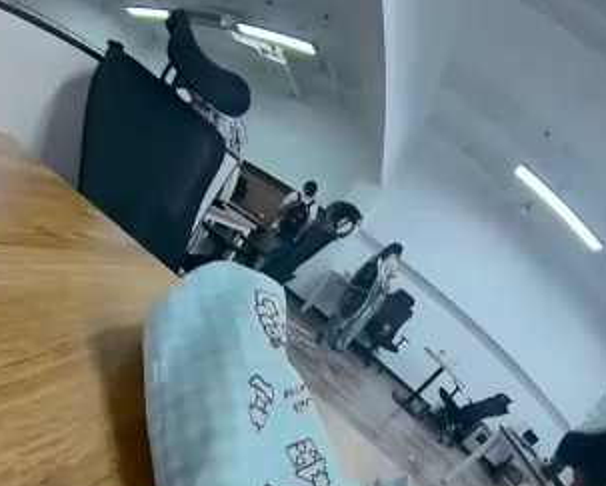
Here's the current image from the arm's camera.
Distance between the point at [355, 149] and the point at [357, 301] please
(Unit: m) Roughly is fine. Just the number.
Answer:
2.1
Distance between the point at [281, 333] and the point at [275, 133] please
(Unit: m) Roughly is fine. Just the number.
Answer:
4.8
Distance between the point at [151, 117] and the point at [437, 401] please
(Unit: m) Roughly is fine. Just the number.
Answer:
4.6
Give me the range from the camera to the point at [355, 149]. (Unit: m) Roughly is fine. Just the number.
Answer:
4.4
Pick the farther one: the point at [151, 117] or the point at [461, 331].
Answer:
point at [461, 331]
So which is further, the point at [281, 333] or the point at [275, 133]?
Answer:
point at [275, 133]
